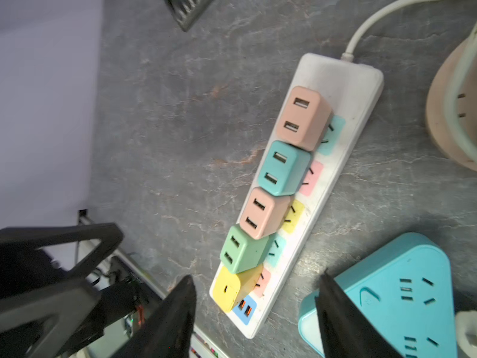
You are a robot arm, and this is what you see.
Q: Estimate the gripper-frame move that brings the fingertips to the white power strip at (347, 82).
A: 0.081 m to the right; 0.077 m up; 0.131 m forward
Q: You're trying to reach the teal socket block at (286, 164). Move left or right?
A: right
Q: If the hand keeps moving straight where it points, how far until the fingertips are level with the teal socket block at (286, 164)?
A: 0.088 m
Q: I'm the arm. In my wrist camera, how far is the teal socket block at (286, 164) above or below where I'm pointing?
A: 0.022 m up
